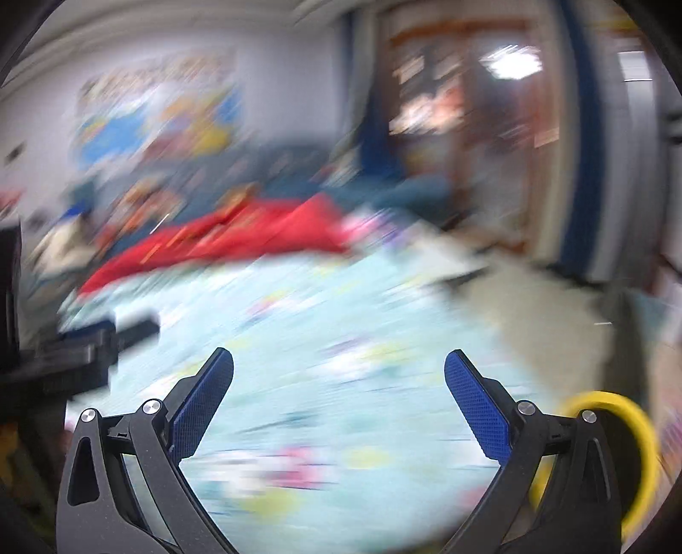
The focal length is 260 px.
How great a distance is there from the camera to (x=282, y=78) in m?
2.517

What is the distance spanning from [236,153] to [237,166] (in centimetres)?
14.9

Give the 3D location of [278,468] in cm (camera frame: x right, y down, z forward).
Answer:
(-5.3, 16.5, 18.2)

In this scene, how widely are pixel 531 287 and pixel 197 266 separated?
1.850m

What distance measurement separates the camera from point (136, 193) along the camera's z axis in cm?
156.6

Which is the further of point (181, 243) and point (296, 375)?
point (181, 243)

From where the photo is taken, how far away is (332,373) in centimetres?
29.1

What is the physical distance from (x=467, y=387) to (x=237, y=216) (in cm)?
72.7

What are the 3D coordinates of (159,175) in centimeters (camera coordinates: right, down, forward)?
(-182.3, -105.6, 204.1)

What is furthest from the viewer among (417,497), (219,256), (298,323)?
(219,256)

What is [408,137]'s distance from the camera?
2.426 m

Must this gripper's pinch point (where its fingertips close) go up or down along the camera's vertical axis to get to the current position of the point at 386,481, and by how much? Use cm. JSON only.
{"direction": "down", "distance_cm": 13.1}

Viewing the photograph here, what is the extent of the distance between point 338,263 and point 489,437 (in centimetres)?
49.5

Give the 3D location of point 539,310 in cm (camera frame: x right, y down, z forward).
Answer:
(118.2, 18.1, 120.3)

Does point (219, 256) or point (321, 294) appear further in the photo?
point (219, 256)

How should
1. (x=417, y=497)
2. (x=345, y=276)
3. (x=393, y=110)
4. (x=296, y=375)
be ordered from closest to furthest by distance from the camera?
(x=417, y=497)
(x=296, y=375)
(x=345, y=276)
(x=393, y=110)

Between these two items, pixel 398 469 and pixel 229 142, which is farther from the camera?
pixel 229 142

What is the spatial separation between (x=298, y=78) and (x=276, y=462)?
372.9 cm

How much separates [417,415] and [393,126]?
2.919 m

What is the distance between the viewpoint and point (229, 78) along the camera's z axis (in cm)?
213.0

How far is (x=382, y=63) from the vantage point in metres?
2.082

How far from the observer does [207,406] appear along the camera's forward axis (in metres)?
0.082

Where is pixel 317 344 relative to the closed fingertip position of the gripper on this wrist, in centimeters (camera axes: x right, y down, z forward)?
(-2.9, 4.9, 20.7)

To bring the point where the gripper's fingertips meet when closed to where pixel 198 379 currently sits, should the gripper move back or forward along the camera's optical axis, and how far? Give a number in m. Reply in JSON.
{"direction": "back", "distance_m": 0.047}

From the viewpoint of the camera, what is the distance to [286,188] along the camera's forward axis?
2330 millimetres

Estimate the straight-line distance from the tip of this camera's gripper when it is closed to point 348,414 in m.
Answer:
0.147

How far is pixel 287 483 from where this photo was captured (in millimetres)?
168
